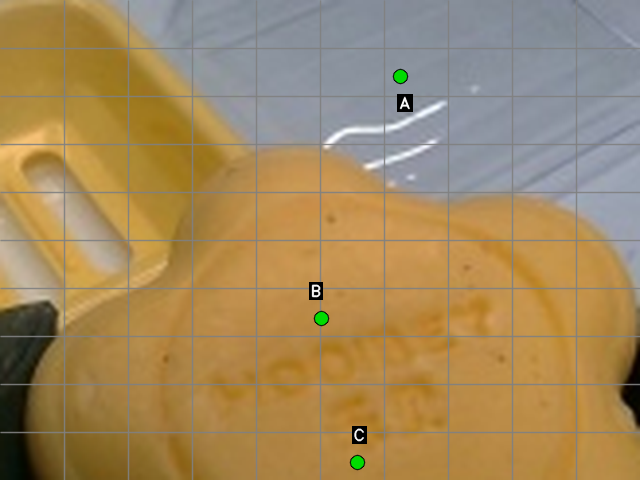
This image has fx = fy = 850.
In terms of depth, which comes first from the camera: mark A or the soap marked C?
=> soap marked C
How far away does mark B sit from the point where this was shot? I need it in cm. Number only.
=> 7.0
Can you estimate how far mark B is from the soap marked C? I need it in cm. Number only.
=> 1.2
